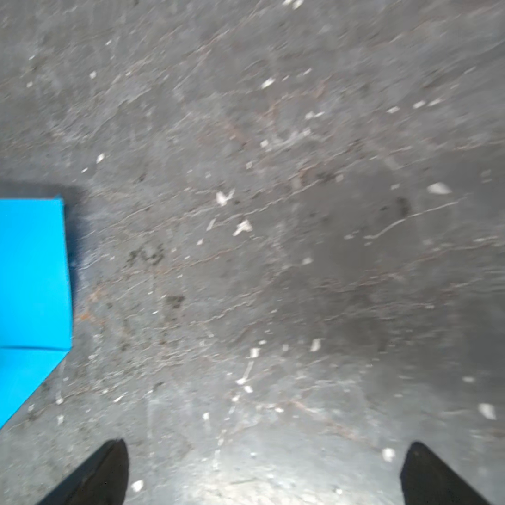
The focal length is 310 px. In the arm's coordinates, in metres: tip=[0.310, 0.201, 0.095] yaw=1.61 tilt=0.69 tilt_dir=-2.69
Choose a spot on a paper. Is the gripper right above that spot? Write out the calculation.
Paper: at (3, 288)
Going straight down, the gripper lands at: (310, 397)
Offset right in the picture: about -0.224 m
Offset up in the picture: about 0.066 m
Picture right, in the arm's axes = (cos(yaw), sin(yaw)) = (cos(1.61), sin(1.61)) = (-0.039, 0.999)
Picture up, in the arm's axes = (-sin(yaw), cos(yaw)) = (-0.999, -0.039)
Move = offset right * picture right + offset up * picture up = -0.224 * (-0.039, 0.999) + 0.066 * (-0.999, -0.039) = (-0.057, -0.226) m
Goal = tip + move = (0.310, 0.201) + (-0.057, -0.226) = (0.253, -0.025) m
Length of the move = sqrt((-0.057)^2 + (-0.226)^2) = 0.233 m
Lined up (within 0.02 m)? 0.233 >= 0.02, so no
